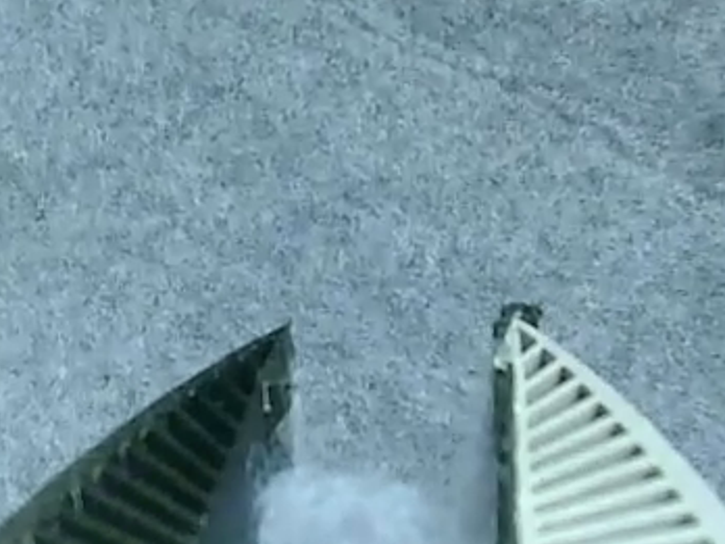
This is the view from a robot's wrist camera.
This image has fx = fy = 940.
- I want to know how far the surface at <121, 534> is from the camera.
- approximately 9.5 cm
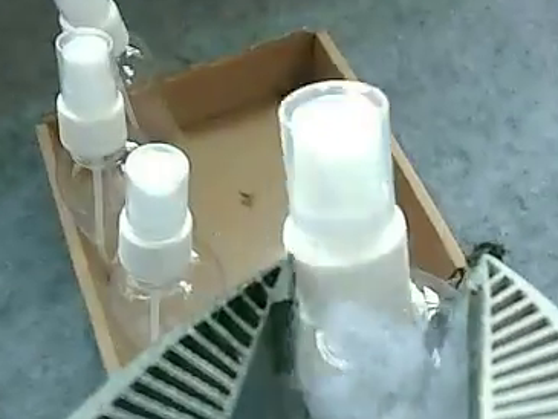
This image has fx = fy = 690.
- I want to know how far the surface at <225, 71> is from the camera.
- approximately 35.9 cm
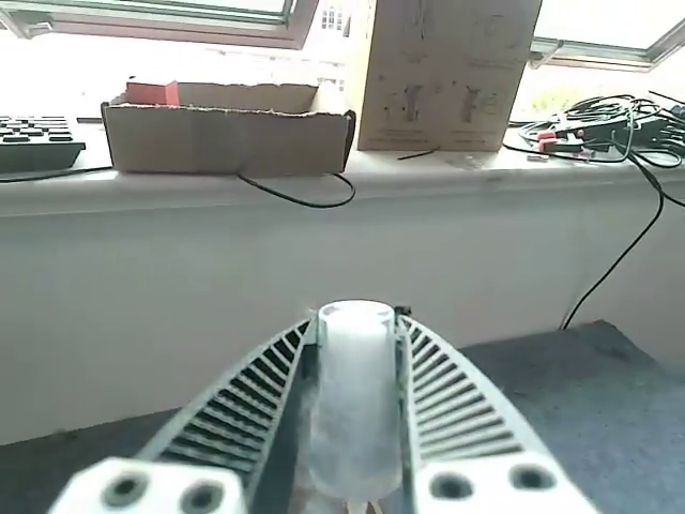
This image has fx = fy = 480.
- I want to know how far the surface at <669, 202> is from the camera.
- approximately 66.5 cm
